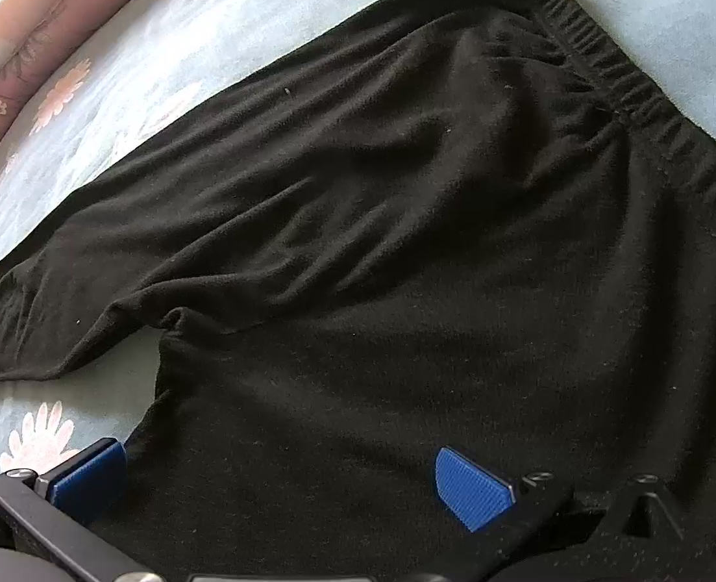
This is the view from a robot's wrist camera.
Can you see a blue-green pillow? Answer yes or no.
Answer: No
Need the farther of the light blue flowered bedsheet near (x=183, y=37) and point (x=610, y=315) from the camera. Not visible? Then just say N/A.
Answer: light blue flowered bedsheet near (x=183, y=37)
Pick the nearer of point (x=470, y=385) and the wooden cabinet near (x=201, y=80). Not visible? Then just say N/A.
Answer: N/A
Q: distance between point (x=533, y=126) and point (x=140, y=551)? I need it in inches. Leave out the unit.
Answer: 10.8
